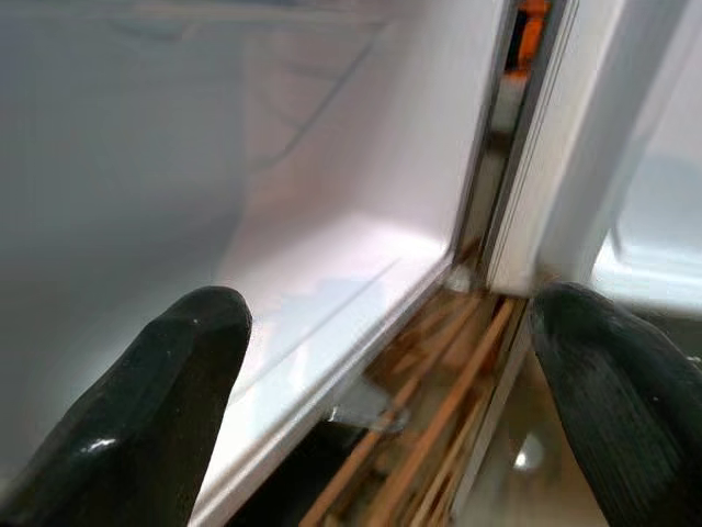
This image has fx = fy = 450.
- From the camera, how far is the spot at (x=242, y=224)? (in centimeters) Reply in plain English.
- The spot at (x=242, y=224) appears at a camera distance of 39.3 centimeters.
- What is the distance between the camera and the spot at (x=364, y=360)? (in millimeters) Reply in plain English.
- The spot at (x=364, y=360) lies at roughly 296 millimeters from the camera.
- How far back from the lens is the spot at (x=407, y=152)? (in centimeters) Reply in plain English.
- From the lens, the spot at (x=407, y=152) is about 36.6 centimeters away.
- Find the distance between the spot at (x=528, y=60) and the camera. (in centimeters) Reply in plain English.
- The camera is separated from the spot at (x=528, y=60) by 29.6 centimeters.
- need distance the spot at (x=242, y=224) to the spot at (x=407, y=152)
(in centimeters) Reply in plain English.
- From the spot at (x=242, y=224) to the spot at (x=407, y=152) it is 15.5 centimeters.
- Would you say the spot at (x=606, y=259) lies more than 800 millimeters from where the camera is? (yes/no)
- No
